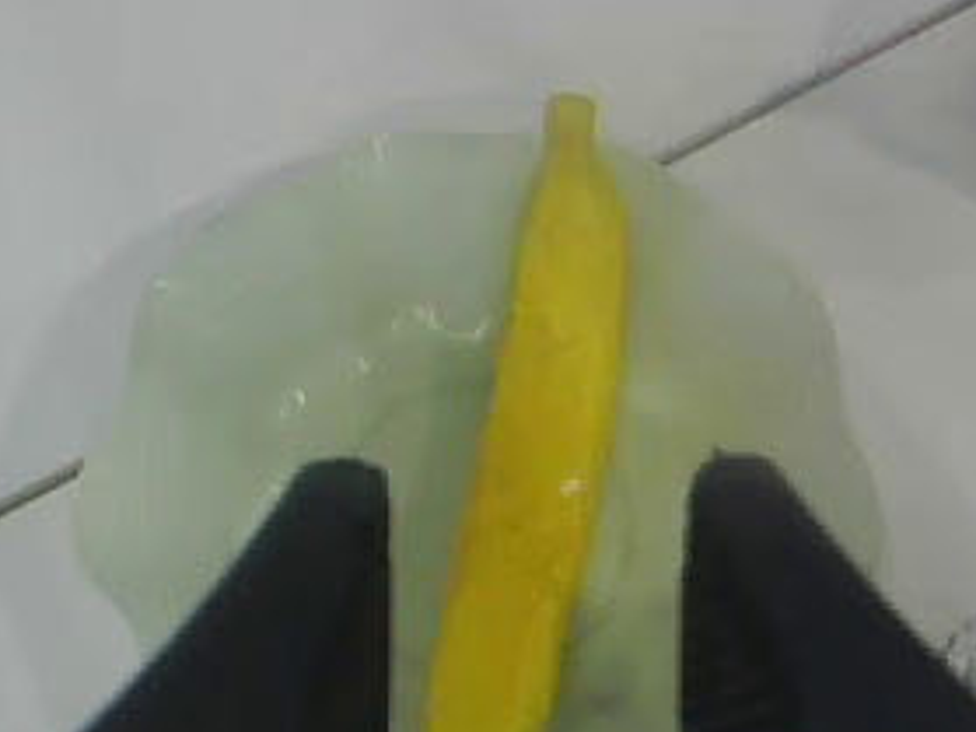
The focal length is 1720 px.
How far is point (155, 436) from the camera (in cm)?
49.0
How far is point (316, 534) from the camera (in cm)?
10.3
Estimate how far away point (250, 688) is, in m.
0.09
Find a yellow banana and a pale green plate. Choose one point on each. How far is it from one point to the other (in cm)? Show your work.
Yellow banana: at (547, 443), depth: about 49.8 cm
Pale green plate: at (320, 327), depth: about 53.4 cm
Difference across the image: about 7.6 cm
Depth difference = 53.4 - 49.8 = 3.6 cm
Total distance = sqrt(difference across the image^2 + depth difference^2) = sqrt(7.6^2 + 3.6^2) = 8.4 cm
